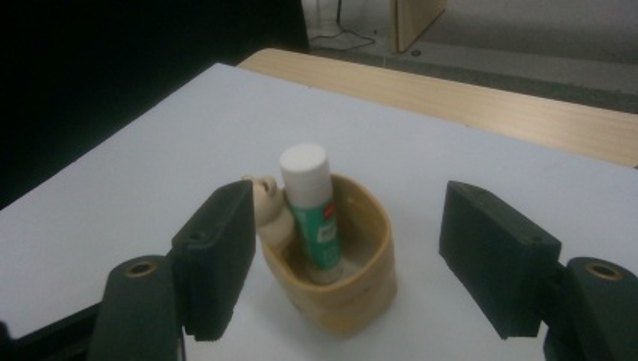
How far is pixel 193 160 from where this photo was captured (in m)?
0.365

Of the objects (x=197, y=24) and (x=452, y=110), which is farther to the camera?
(x=197, y=24)

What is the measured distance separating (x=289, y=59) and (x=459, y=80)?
122.9 cm

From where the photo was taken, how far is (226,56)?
1.084 m

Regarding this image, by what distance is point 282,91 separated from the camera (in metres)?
0.428

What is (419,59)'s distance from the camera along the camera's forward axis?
1681 mm

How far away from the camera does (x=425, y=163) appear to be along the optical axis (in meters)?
0.296

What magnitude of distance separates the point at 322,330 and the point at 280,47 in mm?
1229

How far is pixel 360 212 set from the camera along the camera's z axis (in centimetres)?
19.8

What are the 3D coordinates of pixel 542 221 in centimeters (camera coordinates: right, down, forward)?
(16.2, 3.0, 23.5)

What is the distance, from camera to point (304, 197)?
0.573 feet

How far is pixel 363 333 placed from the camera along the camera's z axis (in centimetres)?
20.9

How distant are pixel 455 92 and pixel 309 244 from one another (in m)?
0.293

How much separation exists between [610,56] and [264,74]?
1690mm

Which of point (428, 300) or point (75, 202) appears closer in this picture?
point (428, 300)

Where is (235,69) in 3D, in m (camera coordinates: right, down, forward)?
(-0.125, -0.167, 0.492)

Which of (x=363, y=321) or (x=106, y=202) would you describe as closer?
(x=363, y=321)
